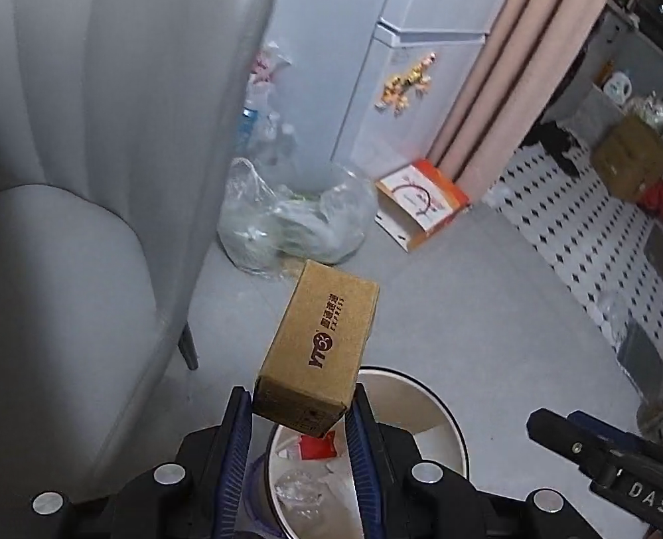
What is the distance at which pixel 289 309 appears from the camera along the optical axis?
0.119m

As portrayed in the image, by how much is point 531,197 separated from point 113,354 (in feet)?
5.422

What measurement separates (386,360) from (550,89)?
84.9 centimetres

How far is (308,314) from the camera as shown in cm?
11.9

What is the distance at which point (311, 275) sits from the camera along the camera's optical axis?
128 mm

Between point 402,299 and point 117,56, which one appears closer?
point 117,56

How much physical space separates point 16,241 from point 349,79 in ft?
2.367

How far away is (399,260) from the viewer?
1134 mm

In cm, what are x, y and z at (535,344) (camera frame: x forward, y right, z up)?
(111.6, 62.3, -21.7)

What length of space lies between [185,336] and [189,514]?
0.654 meters

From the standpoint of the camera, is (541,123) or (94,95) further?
(541,123)

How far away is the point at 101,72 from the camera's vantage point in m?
0.342

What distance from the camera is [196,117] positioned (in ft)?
0.878

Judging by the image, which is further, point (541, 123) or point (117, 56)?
point (541, 123)

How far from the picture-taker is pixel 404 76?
824 mm

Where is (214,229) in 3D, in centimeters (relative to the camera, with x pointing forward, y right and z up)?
(35.2, -10.4, 3.7)

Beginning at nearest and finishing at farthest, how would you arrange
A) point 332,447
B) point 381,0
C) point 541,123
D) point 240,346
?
point 332,447 → point 381,0 → point 240,346 → point 541,123

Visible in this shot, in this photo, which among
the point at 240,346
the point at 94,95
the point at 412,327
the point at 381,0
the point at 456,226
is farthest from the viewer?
the point at 456,226

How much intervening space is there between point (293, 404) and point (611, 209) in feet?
7.603

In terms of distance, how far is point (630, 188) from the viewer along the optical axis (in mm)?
1871

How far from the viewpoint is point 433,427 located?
46.9 cm

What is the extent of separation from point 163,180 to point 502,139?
1.033 meters

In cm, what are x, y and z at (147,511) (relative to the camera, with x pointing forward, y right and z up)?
(5.9, -3.3, -4.4)
